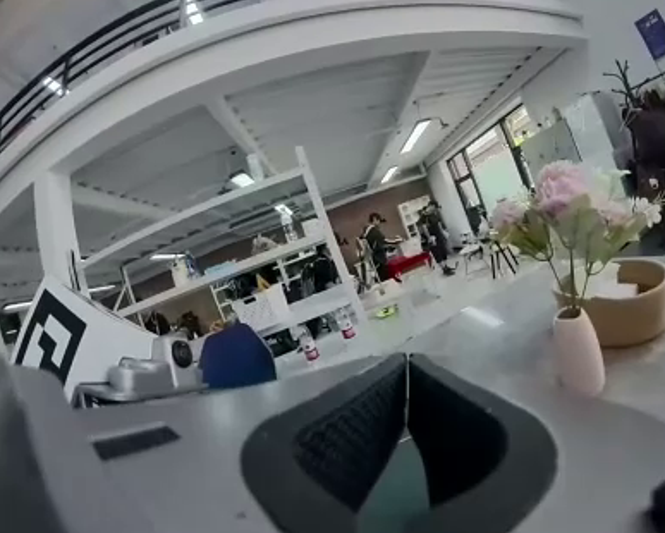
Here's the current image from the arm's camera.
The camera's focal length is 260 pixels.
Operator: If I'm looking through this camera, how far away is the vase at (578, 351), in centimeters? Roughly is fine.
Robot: ~21 cm
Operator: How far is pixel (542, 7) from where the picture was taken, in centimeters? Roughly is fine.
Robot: ~122 cm
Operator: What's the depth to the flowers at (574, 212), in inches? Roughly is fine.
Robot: ~6 in
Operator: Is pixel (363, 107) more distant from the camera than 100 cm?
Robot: Yes
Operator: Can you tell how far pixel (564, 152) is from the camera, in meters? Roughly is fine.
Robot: ~2.08 m
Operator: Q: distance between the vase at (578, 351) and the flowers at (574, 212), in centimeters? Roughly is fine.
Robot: ~18 cm
